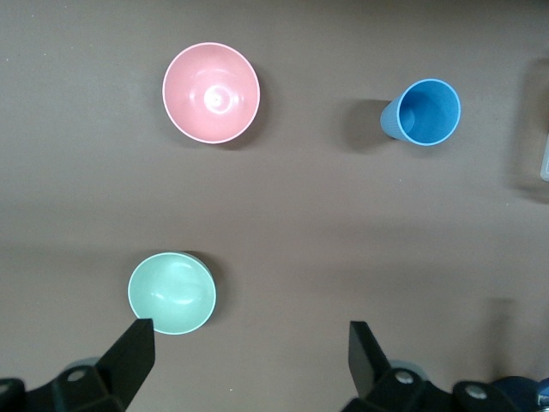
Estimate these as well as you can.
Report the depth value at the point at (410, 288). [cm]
57.1
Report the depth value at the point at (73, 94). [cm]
50.9
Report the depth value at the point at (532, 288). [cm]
57.5
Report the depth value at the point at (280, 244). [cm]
55.4
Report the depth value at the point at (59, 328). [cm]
57.2
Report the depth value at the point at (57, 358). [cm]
58.2
